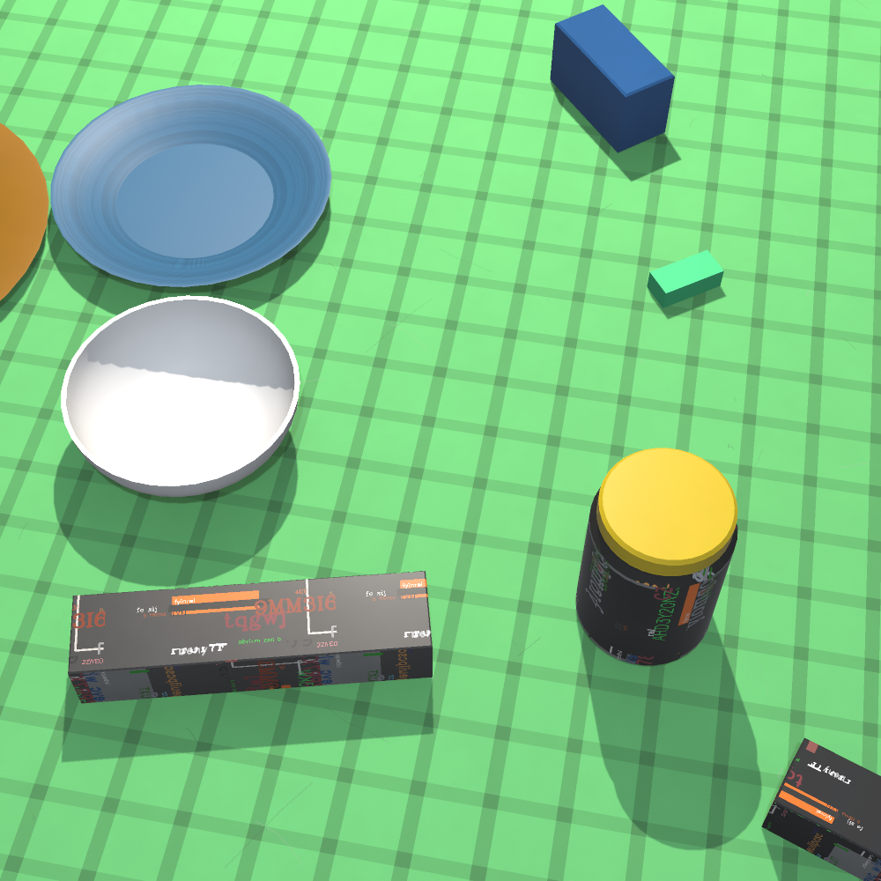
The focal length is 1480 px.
* **the block at (610, 77) range from camera:** 1038 mm
* **the spot at (299, 179) range from camera:** 1040 mm
* **the box at (250, 637) range from camera:** 806 mm
* **the spot at (196, 662) range from camera:** 797 mm
* **the bowl at (181, 395) range from camera:** 942 mm
* **the plate at (190, 185) range from camera:** 1047 mm
* **the spot at (618, 529) camera distance:** 757 mm
* **the spot at (139, 648) distance from viewpoint:** 802 mm
